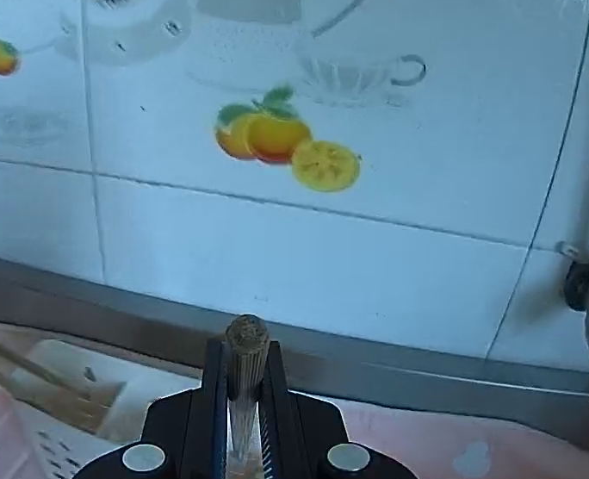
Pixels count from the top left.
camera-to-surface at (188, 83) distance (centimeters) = 33.7
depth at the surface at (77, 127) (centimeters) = 36.8
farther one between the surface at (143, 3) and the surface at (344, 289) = surface at (344, 289)
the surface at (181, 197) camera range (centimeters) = 38.5
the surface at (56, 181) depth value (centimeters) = 39.8
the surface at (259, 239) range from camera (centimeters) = 39.1
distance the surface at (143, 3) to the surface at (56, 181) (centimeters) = 16.8
